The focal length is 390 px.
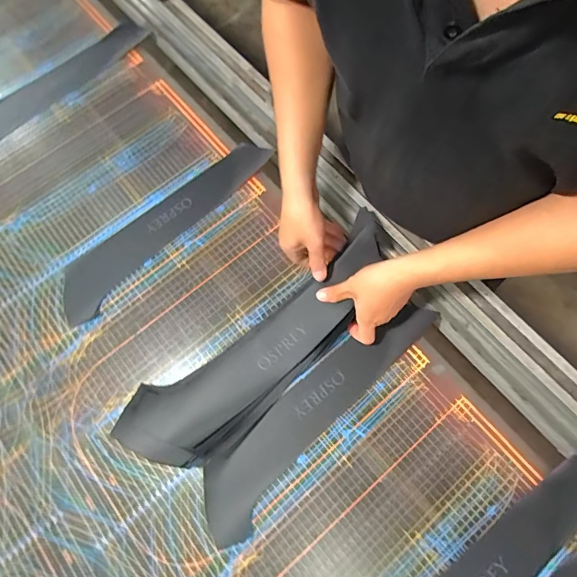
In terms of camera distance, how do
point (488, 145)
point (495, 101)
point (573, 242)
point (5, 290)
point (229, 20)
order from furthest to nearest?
point (229, 20), point (5, 290), point (573, 242), point (488, 145), point (495, 101)

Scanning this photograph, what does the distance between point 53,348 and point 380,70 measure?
600 millimetres

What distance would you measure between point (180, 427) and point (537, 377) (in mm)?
515

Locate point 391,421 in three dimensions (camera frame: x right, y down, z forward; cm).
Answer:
(15.0, 19.3, 55.9)

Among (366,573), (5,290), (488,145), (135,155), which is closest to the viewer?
(488,145)

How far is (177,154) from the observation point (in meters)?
0.71

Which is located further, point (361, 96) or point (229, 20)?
point (229, 20)

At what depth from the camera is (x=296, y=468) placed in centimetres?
54.5

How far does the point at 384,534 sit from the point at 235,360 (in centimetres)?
31.2

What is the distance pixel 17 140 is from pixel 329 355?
0.70 m

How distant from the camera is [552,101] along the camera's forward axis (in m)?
0.23

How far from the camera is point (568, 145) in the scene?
0.854ft

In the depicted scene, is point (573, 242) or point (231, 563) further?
point (231, 563)

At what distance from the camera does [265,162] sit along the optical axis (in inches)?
26.96

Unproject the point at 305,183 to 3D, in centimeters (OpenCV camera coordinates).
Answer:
(2.2, -13.9, 51.0)

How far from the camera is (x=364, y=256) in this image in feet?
1.92

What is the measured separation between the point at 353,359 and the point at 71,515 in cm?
45.5

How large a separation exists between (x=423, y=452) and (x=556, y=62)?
19.35 inches

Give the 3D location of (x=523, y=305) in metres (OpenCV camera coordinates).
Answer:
(0.829, 0.059, 1.358)

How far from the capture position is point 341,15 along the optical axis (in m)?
0.28

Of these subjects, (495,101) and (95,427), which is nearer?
(495,101)

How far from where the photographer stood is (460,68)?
0.25 meters

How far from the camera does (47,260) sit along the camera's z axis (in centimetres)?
65.2
